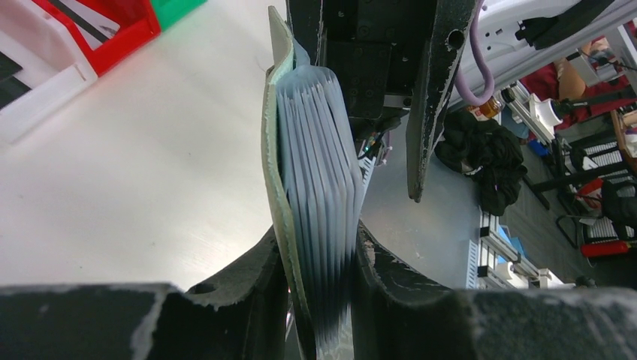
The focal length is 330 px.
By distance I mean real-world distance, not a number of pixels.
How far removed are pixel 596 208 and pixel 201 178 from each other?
15.403 feet

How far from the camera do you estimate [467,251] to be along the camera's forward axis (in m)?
0.788

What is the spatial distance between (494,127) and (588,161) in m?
3.925

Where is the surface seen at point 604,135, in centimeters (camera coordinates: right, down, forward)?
(324.4, -52.9, 372.0)

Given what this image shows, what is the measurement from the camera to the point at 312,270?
0.318ft

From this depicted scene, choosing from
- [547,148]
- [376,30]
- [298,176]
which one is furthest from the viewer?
[547,148]

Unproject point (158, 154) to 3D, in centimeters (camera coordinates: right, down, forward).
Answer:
(-22.5, -3.6, 43.8)

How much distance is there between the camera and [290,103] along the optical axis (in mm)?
99

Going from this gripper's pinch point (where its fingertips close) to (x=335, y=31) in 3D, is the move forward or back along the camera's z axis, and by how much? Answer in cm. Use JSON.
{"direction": "forward", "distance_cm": 4.0}

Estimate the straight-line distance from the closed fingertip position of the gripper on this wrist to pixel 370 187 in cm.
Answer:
52.1

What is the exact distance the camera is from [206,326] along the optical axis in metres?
0.044

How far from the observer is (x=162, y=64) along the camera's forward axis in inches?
18.97

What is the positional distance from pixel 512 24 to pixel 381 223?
15.36 inches

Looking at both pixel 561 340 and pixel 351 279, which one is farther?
pixel 351 279

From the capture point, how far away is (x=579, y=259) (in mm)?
3568

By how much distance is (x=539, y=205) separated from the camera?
3.395 meters

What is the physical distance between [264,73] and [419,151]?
0.499 m

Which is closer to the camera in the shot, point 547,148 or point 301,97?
point 301,97

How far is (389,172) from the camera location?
711 mm

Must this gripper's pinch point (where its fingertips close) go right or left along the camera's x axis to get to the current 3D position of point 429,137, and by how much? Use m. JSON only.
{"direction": "right", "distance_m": 0.052}

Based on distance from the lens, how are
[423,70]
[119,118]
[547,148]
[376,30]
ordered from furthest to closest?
[547,148], [119,118], [376,30], [423,70]

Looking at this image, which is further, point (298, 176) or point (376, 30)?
point (376, 30)

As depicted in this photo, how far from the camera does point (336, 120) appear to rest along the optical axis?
3.97 inches

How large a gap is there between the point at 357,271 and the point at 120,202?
0.398 meters

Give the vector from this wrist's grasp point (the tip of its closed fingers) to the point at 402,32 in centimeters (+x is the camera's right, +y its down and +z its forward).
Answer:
(4.6, -10.3, 3.4)

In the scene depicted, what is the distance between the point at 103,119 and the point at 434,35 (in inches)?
16.54

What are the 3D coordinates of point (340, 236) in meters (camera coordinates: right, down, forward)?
(0.005, 0.017, 0.097)
